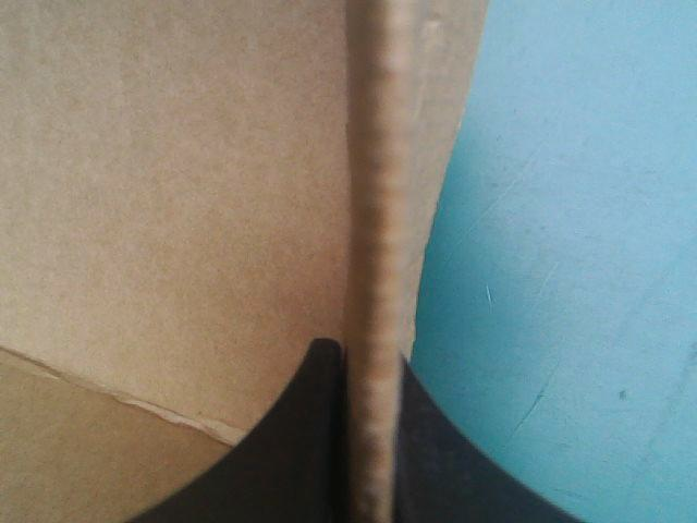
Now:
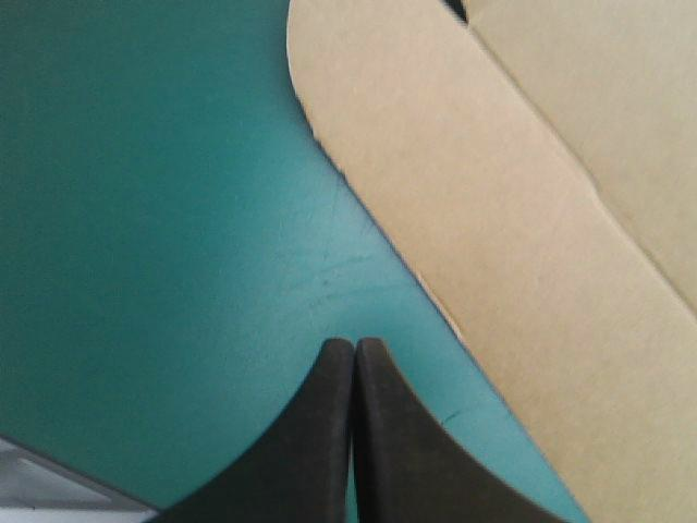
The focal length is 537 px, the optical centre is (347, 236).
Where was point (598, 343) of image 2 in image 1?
out of view
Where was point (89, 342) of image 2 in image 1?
out of view
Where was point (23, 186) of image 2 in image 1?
out of view
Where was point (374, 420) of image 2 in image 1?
on the gripper
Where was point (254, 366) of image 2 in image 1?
out of view
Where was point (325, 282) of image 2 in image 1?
out of view
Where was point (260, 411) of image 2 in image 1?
out of view
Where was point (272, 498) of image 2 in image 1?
on the gripper
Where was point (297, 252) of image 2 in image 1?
out of view
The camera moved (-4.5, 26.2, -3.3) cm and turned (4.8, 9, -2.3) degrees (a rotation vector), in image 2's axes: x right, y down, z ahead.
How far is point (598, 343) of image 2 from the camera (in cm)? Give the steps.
Match in image 1: out of view, so can't triangulate
Estimated depth ~ 27.6 cm
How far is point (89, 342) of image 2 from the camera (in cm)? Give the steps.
Match in image 1: out of view, so can't triangulate
Estimated depth ~ 29.2 cm
